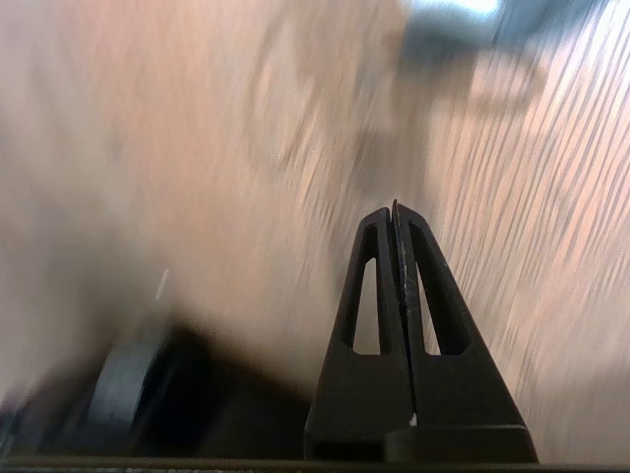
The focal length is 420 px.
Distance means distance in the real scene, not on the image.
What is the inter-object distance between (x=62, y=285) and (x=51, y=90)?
0.256 meters

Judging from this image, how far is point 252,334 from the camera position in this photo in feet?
1.602

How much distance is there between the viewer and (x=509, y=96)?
0.271 meters

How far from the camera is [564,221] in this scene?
0.311 meters

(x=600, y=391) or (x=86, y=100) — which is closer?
(x=86, y=100)

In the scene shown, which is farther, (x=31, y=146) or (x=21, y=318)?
(x=21, y=318)

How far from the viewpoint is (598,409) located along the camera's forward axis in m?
0.428

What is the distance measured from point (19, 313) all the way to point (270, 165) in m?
0.460

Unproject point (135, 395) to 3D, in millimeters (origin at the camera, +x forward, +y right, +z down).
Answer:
(443, -181, 160)

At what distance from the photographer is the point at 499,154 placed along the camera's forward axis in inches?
11.60

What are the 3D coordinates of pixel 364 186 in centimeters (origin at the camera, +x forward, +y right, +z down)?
(34.0, 4.0, -4.1)

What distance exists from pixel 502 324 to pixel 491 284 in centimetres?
5.3

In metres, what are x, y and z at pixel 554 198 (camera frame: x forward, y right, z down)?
(0.302, 0.180, -0.029)

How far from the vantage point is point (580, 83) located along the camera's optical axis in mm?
254

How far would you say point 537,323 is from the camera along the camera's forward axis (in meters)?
0.376

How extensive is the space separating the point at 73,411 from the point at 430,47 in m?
0.474

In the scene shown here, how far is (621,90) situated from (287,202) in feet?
0.845

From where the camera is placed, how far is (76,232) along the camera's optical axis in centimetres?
46.6

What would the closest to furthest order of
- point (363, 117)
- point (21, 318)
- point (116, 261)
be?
point (363, 117) → point (116, 261) → point (21, 318)

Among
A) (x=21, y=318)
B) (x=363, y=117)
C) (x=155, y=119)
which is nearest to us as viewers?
(x=363, y=117)

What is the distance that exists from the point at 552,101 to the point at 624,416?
374mm

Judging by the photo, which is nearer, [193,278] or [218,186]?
[218,186]

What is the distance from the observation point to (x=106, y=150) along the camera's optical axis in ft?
1.272
